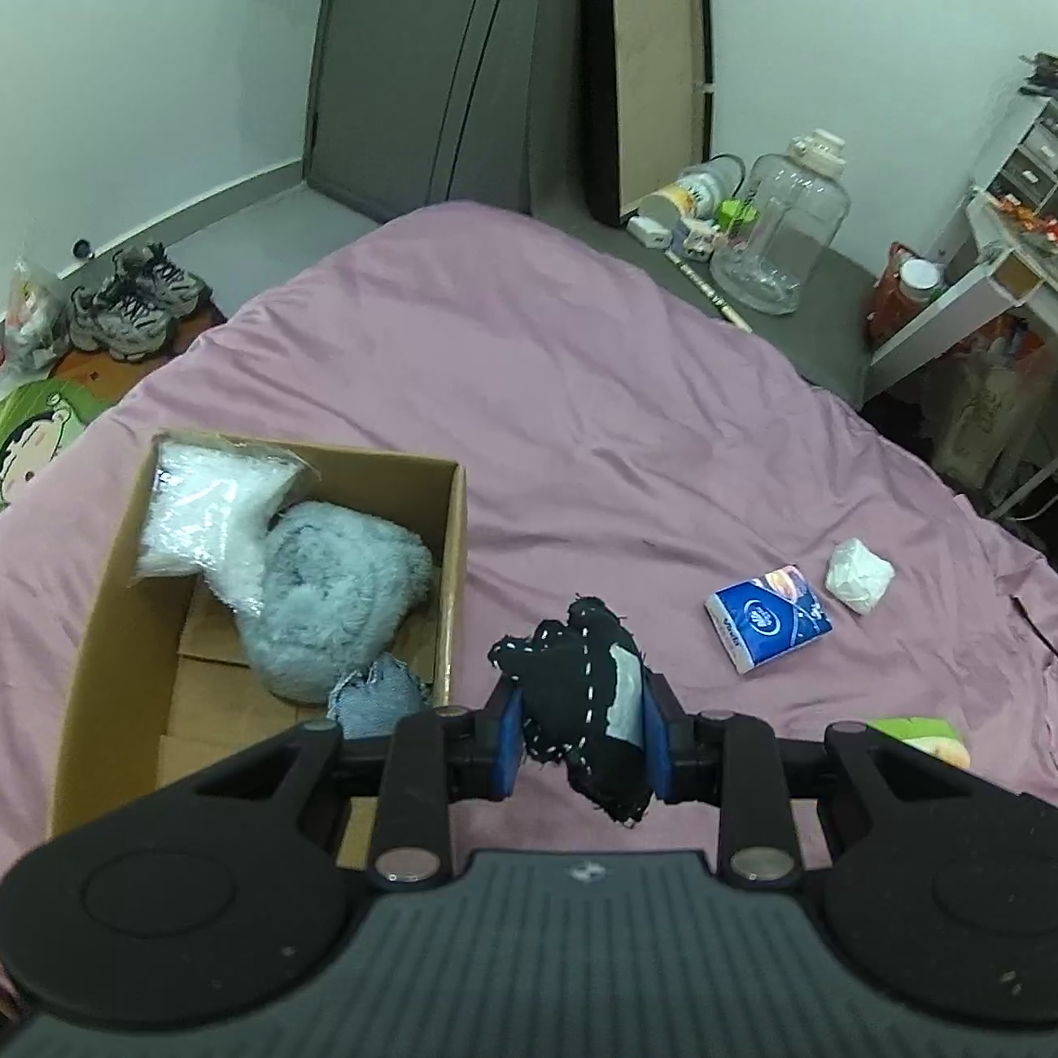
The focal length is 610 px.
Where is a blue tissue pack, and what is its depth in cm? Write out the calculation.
Pixel: (767, 627)
Endpoints: (751, 579), (786, 653)
Apparent span = √((786 - 751)² + (653 - 579)²) = 82 px
Physical span ≈ 5.2 cm
Distance from the camera = focal length · physical span / apparent span = 610 · 5.2 / 82 = 38.7 cm
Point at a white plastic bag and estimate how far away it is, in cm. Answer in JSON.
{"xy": [202, 513], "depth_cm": 21.9}
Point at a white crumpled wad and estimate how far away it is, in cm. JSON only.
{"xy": [861, 574], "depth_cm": 39.2}
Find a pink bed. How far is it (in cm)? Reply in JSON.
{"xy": [592, 391], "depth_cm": 44.2}
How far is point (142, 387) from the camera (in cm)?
33.8
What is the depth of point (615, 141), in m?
0.598
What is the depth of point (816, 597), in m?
0.400
